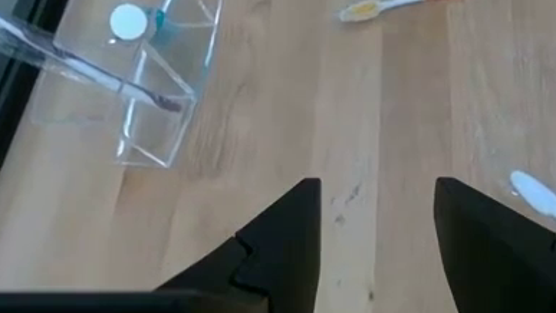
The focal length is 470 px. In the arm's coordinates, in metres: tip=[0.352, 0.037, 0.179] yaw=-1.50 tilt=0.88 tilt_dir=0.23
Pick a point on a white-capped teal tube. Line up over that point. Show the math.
White-capped teal tube: pixel (132, 23)
Spot straight below the gripper: (410, 300)
Gap right in the picture: about -0.155 m
Gap up in the picture: about 0.154 m
Picture right, in the arm's axes = (cos(yaw), sin(yaw)) = (cos(-1.50), sin(-1.50)) = (0.071, -0.997)
Picture up, in the arm's axes = (-sin(yaw), cos(yaw)) = (0.997, 0.071)
Move = gap right * picture right + gap up * picture up = -0.155 * (0.071, -0.997) + 0.154 * (0.997, 0.071) = (0.143, 0.165) m
Target = tip + move = (0.352, 0.037) + (0.143, 0.165) = (0.495, 0.202) m
Length of the move = sqrt(0.143^2 + 0.165^2) = 0.218 m
Lined up before the move (within 0.02 m)? 0.218 >= 0.02, so no
